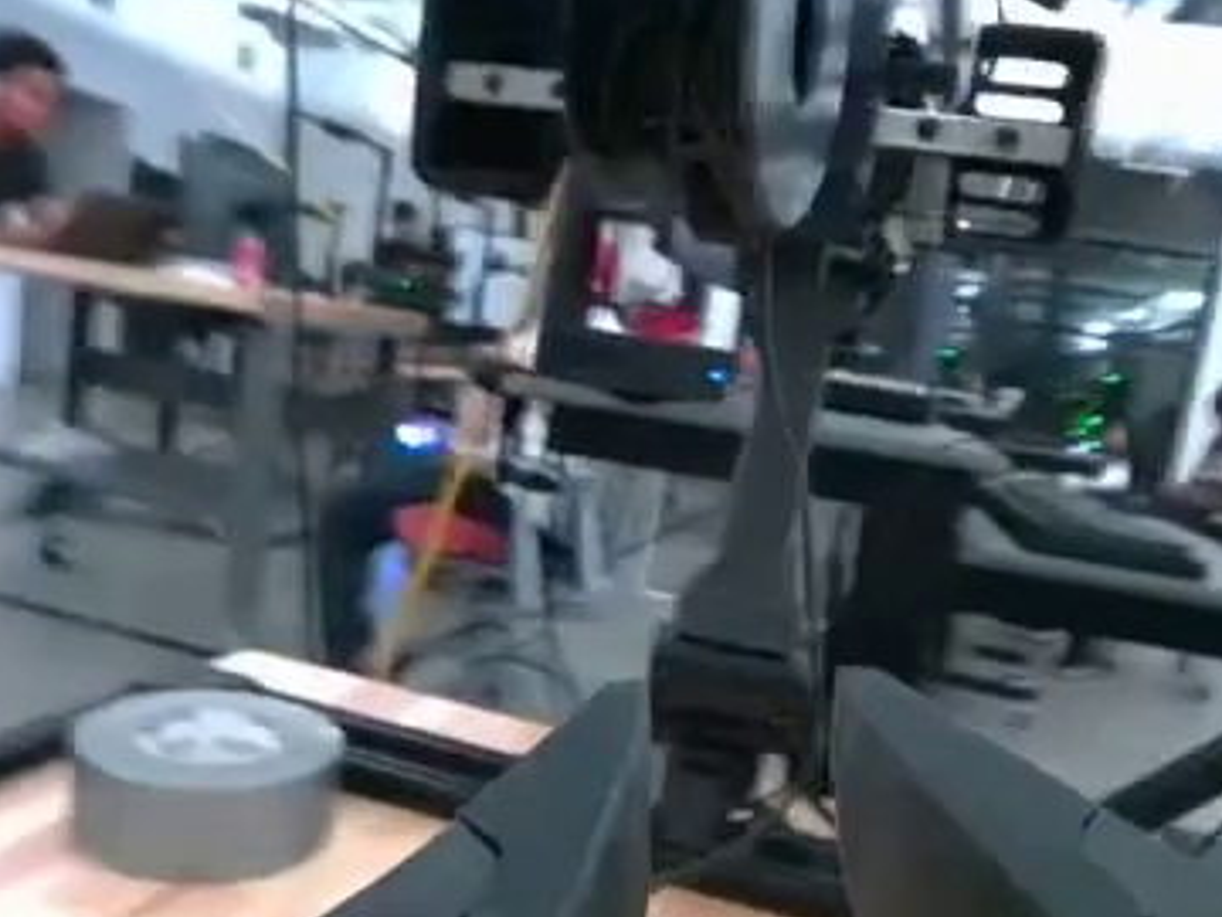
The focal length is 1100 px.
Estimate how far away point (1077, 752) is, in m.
3.224
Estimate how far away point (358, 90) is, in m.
4.840
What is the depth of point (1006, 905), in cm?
7.2
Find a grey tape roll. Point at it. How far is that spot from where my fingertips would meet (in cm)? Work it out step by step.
Where the fingertips would meet: pixel (755, 725), depth ~ 11.0 cm
Grey tape roll: pixel (205, 762), depth ~ 56.0 cm
Ahead = object depth - fingertip depth = 56.0 - 11.0 = 45.0 cm
Right of the fingertips ~ -23.9 cm
Down from the fingertips ~ 9.8 cm
Distance = sqrt(ahead**2 + right**2 + down**2) = sqrt(45.0**2 + (-23.9)**2 + 9.8**2) = 51.9 cm
